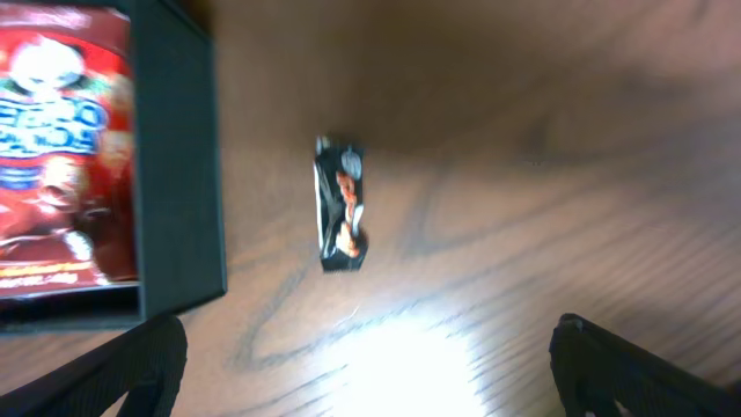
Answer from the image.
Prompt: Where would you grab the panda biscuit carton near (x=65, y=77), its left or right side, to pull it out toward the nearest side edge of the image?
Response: left

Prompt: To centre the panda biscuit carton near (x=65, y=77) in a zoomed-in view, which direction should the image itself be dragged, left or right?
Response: right

